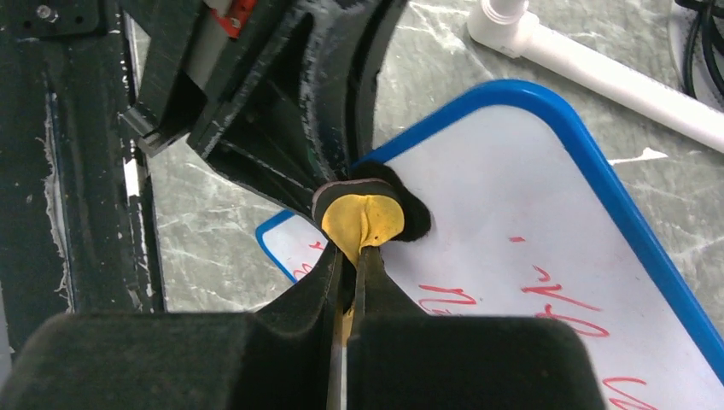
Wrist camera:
Report the depth value at the point at [655, 167]. Answer: Depth: 31.1 centimeters.
Checking: how far is the point at [300, 306] from my camera right now? Answer: I'd estimate 8.1 centimeters.
Estimate the camera's range to the point at [304, 20]. Answer: I'd say 9.2 centimeters.
Distance of the point at [645, 60] from the lens? Answer: It's roughly 31.0 centimeters from the lens.
How far back from the lens is the point at [367, 307]? Answer: About 8.0 centimeters.
Is the point at [168, 283] farther from the camera than the point at [459, 248], or is it the other way around? Answer: The point at [168, 283] is deeper.
